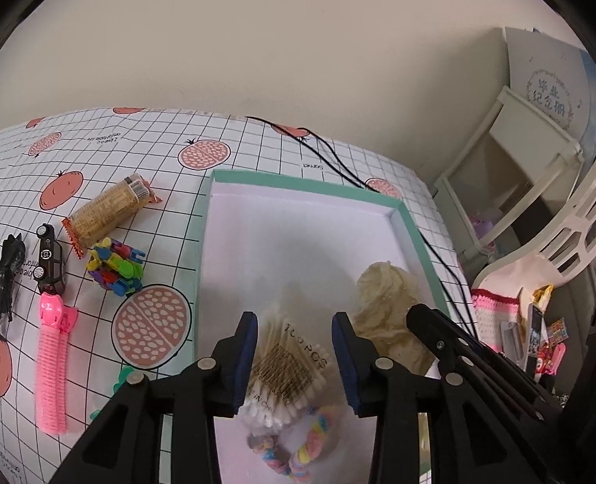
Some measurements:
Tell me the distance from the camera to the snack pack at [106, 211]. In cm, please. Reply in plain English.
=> 16.1 cm, roughly.
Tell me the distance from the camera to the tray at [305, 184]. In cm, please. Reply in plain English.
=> 25.2 cm, roughly.
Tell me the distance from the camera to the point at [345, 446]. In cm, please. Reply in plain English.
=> 13.2 cm, roughly.
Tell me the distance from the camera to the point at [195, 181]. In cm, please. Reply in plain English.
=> 24.3 cm, roughly.
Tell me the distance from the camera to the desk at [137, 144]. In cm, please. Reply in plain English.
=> 25.2 cm, roughly.
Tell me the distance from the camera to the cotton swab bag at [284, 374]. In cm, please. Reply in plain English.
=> 12.6 cm, roughly.
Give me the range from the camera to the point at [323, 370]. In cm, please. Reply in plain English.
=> The camera is 13.7 cm from the point at [323, 370].
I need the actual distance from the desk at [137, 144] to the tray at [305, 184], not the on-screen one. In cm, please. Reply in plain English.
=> They're about 23.3 cm apart.
